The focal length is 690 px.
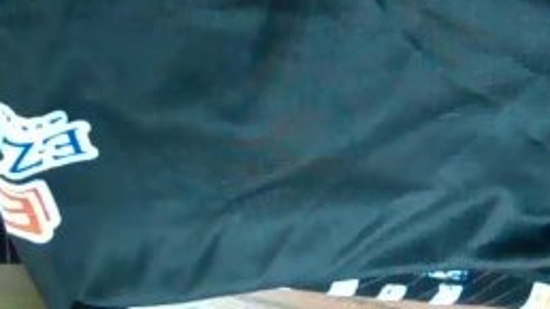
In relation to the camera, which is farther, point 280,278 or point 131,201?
point 280,278

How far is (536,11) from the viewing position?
0.503 feet

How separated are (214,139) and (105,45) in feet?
0.12

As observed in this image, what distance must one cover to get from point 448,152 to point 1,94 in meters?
0.11

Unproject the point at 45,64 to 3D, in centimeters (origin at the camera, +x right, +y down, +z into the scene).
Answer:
(-4.8, -1.9, 14.2)

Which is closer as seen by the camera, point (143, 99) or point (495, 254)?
point (143, 99)

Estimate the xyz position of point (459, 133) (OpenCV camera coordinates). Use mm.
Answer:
(47, -6, 181)

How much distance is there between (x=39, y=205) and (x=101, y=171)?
2.1 centimetres

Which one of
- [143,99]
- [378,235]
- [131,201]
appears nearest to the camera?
[143,99]

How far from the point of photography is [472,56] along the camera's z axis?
0.16 meters

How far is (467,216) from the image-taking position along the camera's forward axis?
0.681 feet

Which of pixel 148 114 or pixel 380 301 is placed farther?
pixel 380 301

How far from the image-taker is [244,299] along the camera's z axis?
255 millimetres

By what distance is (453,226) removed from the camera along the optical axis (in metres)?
0.21

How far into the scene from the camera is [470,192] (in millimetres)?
201

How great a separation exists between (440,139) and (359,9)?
0.168ft

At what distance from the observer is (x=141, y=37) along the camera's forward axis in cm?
14.2

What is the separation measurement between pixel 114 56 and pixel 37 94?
2.0cm

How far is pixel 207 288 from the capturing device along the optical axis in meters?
0.21

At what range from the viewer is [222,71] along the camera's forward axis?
0.496 feet

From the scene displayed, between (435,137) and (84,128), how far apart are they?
8.8 cm

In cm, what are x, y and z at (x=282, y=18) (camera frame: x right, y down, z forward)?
(0.1, -2.9, 14.4)

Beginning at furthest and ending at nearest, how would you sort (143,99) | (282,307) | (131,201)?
1. (282,307)
2. (131,201)
3. (143,99)
